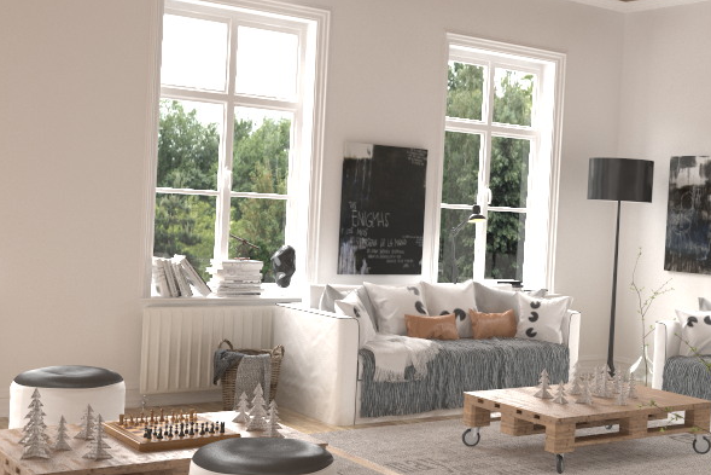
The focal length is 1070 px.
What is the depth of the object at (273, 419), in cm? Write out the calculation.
Endpoints: (272, 400), (272, 437)
Real size ~ 15.7 cm
Apparent size = 437 - 400 = 37 px
Distance = focal length * real size / apparent size = 1070 * 15.7 / 37 = 454.0 cm
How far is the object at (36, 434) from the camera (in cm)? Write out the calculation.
Endpoints: (38, 402), (41, 458)
Real size ~ 20.8 cm
Apparent size = sqrt((41 - 38)**2 + (458 - 402)**2) = 56 px
Distance = focal length * real size / apparent size = 1070 * 20.8 / 56 = 397.4 cm
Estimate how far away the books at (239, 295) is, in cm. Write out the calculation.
Endpoints: (217, 295), (259, 295)
Real size ~ 27.6 cm
Apparent size = 259 - 217 = 42 px
Distance = focal length * real size / apparent size = 1070 * 27.6 / 42 = 703.1 cm
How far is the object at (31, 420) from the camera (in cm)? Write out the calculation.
Endpoints: (36, 388), (25, 445)
Real size ~ 23.2 cm
Apparent size = sqrt((36 - 25)**2 + (445 - 388)**2) = 58 px
Distance = focal length * real size / apparent size = 1070 * 23.2 / 58 = 428.0 cm
